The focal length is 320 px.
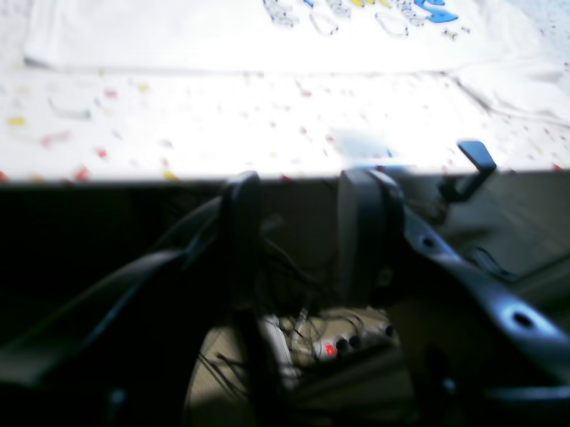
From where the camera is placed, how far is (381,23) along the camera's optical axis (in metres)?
0.44

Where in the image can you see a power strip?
[332, 347]

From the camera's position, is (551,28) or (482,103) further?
(551,28)

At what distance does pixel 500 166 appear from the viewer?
1.084ft

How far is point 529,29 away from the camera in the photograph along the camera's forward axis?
1.823 feet

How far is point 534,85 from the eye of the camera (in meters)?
0.44

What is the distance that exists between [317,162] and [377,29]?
0.934 feet

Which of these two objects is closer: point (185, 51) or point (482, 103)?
point (185, 51)

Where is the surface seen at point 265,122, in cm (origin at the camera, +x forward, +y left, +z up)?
(28.3, 1.7, 7.9)

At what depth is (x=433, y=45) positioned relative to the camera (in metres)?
0.44

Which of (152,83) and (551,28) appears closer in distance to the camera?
(152,83)

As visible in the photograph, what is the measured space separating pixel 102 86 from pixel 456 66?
0.42 metres

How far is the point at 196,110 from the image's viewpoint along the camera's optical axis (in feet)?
0.90

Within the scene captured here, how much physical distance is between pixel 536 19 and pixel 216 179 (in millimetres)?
734

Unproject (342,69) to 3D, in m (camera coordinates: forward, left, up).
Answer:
(0.355, -0.064, 0.159)

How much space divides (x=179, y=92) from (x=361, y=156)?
0.17 meters

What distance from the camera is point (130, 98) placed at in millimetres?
264

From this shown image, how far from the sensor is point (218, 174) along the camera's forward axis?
0.24 m
